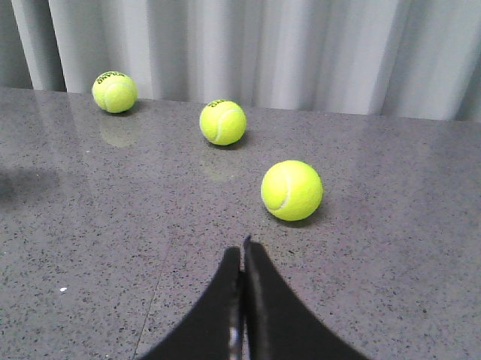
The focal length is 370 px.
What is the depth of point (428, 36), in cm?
62.0
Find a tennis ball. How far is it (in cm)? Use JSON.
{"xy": [291, 187], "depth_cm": 37.8}
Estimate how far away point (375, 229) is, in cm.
40.9
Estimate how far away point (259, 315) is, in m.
0.08
